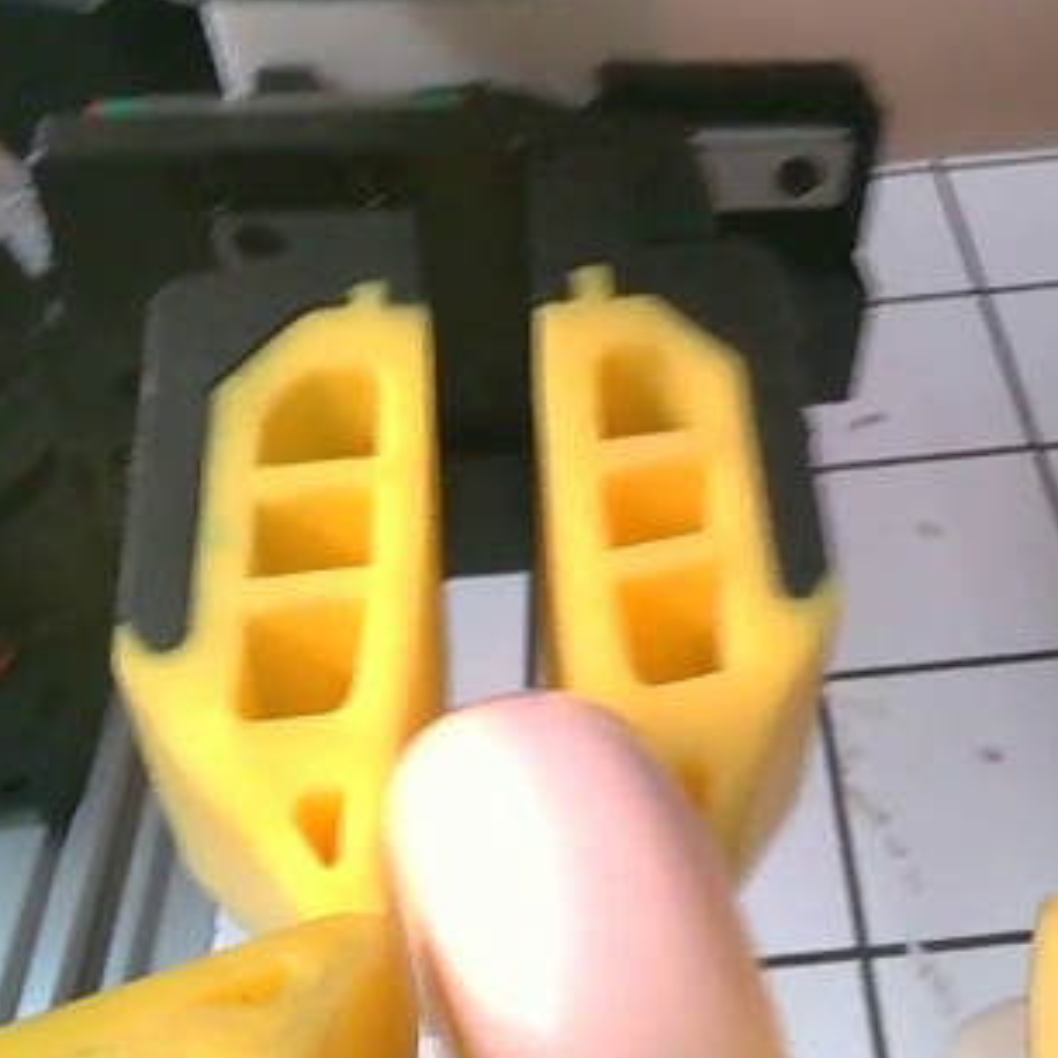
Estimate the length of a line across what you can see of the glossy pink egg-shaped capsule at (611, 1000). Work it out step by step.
Physical size ≈ 2.0 cm
Edges: (450, 1052), (753, 956)
Size in the image = √((753 - 450)² + (1052 - 956)²) = 318 px
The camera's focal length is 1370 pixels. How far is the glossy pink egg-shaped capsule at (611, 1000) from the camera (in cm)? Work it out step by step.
Distance from the camera = focal length × physical size / size in the image = 1370 × 2.0 / 318 = 8.6 cm
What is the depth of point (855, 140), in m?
0.164
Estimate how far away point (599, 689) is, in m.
0.118
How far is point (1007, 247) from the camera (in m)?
0.631
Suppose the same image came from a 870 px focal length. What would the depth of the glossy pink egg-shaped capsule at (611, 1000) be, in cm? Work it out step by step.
Distance from the camera = focal length × physical size / size in the image = 870 × 2.0 / 318 = 5.5 cm
